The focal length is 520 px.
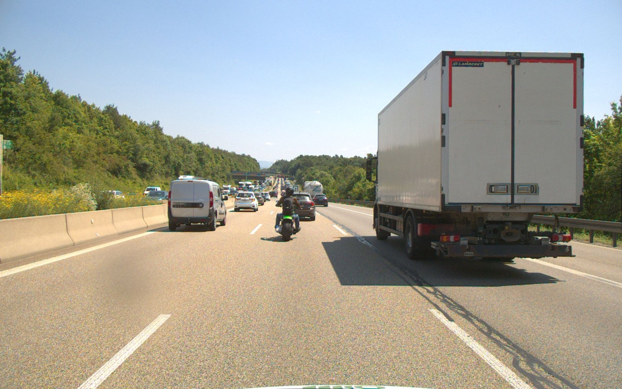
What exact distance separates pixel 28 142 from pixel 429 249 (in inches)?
2647

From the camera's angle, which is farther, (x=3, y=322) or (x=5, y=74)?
(x=5, y=74)

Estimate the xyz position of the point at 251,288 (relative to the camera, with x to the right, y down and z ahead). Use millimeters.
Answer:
(-1013, 1451, 8188)

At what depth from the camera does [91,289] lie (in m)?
8.07

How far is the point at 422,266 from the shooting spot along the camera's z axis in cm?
1096

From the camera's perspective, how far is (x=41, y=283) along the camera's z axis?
28.1ft

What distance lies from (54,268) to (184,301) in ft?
14.7

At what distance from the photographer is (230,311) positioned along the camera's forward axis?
22.1 feet

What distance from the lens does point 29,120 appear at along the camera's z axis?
72436 mm

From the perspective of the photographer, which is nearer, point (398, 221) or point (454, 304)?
point (454, 304)

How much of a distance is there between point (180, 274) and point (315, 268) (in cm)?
265

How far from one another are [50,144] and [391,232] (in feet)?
226

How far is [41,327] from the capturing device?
5863 millimetres

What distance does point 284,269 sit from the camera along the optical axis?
10245 mm

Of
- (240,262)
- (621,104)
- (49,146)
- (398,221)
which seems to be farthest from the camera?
(49,146)

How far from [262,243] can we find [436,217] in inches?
227

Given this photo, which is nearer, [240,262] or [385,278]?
[385,278]

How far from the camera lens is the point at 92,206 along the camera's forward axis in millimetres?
16879

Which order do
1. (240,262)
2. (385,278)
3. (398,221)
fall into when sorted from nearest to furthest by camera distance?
(385,278) < (240,262) < (398,221)

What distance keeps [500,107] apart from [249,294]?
5154 millimetres

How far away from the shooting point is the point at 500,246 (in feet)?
29.9

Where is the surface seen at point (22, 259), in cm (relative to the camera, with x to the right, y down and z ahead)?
(-634, 139, 1131)

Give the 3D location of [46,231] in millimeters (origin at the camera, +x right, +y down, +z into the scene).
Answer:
(-6569, 937, 12763)
